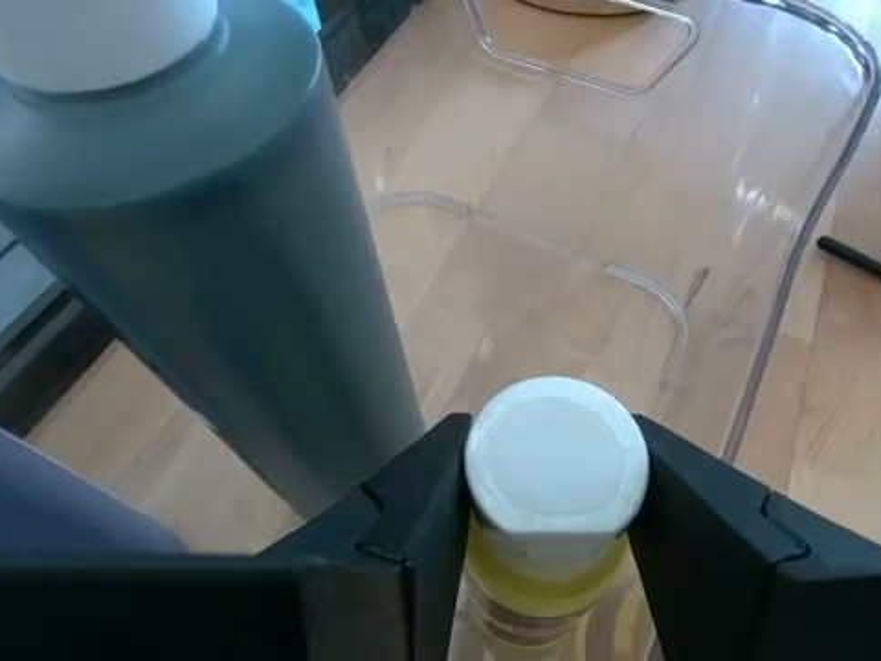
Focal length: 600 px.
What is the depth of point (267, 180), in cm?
7.2
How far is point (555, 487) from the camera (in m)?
0.081
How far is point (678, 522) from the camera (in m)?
0.078
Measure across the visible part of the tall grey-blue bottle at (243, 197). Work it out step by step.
Physical span ≈ 4.5 cm
Edge pixels: (117, 327), (335, 104)
Apparent span = √((335 - 117)² + (327 - 104)²) = 312 px
